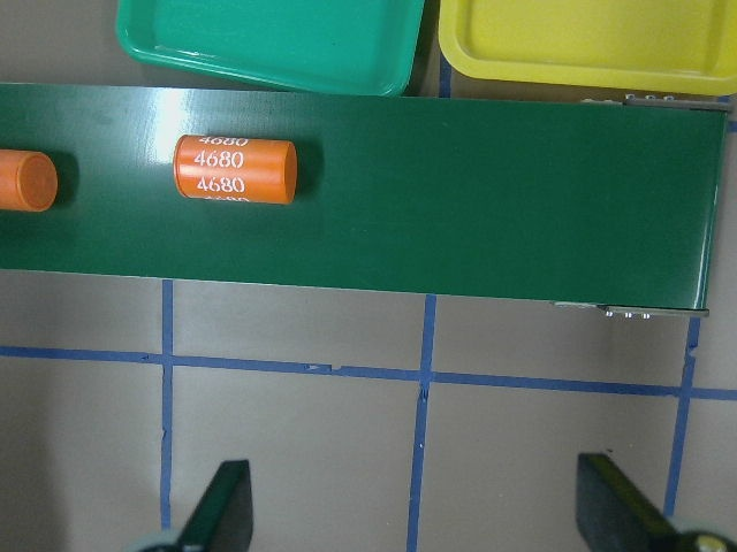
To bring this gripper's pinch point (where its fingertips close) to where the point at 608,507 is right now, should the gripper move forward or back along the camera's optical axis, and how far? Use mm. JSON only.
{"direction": "back", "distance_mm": 35}

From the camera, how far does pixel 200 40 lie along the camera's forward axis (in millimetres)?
470

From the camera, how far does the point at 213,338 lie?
0.506 m

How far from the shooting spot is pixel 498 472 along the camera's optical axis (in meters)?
0.508

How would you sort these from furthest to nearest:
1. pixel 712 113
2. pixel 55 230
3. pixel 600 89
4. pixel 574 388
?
pixel 574 388 → pixel 600 89 → pixel 55 230 → pixel 712 113

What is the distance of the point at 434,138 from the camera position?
1.325ft

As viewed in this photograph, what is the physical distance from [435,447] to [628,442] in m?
0.178

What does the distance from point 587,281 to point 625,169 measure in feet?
0.287

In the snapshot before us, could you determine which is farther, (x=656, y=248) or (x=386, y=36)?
(x=386, y=36)

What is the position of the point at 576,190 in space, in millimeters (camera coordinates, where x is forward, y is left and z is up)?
(402, -154, 65)

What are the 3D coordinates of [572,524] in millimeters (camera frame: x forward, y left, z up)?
(511, -193, -239)

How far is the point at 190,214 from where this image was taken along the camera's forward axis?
42.2cm

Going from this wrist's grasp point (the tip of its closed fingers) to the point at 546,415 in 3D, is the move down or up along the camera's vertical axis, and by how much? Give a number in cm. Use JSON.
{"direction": "down", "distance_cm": 7.3}

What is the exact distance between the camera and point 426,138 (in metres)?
0.404

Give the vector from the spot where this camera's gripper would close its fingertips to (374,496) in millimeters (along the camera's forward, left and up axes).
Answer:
(358, 8, -156)

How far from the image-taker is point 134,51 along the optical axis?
0.452 meters

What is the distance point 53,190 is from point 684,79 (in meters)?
0.509

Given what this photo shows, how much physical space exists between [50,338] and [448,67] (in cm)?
45.0

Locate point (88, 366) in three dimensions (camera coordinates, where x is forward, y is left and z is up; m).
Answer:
(0.517, 0.273, -0.087)

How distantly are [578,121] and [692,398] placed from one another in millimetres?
283

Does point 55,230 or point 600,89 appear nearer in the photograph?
point 55,230

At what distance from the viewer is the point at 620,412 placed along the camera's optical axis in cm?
49.4

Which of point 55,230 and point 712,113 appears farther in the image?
point 55,230

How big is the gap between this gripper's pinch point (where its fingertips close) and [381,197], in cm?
27.7

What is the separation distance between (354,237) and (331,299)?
98 millimetres

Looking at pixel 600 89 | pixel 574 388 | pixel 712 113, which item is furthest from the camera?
pixel 574 388

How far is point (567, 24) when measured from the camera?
453 mm
